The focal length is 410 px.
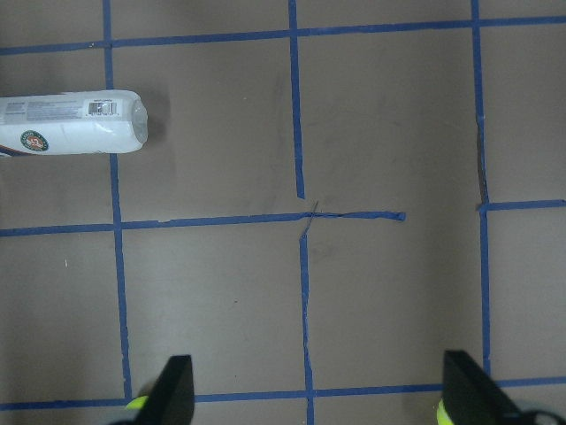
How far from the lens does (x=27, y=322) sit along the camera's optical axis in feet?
1.809

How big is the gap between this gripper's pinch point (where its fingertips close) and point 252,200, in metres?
0.393

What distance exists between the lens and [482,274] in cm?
54.3

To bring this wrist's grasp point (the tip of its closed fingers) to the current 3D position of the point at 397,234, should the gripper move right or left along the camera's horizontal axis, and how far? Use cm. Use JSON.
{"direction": "right", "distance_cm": 13.7}

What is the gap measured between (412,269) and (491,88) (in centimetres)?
25.8

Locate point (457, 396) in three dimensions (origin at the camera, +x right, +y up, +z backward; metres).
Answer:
(0.057, -0.059, -0.133)

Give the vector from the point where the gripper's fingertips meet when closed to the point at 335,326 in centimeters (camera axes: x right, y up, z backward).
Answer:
(5.6, -9.2, -38.7)

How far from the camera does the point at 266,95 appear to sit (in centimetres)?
53.7

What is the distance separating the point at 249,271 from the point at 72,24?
39.9 cm

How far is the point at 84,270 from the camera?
548mm

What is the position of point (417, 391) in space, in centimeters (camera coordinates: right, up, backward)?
(17.9, -23.8, -55.0)

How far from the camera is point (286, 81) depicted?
0.536 meters

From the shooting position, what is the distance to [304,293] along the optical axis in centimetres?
54.6

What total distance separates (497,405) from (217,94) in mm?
496

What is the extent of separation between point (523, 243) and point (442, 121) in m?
0.193

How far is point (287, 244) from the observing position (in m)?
0.544

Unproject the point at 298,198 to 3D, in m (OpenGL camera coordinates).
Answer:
(0.019, 0.020, -0.542)

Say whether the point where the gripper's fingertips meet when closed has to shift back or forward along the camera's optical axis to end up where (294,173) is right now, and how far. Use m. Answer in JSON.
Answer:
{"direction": "forward", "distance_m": 0.380}

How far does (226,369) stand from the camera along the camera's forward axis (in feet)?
1.808

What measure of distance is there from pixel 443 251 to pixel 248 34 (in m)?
0.382

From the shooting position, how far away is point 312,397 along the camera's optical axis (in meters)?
0.551

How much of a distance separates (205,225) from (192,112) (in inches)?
5.85
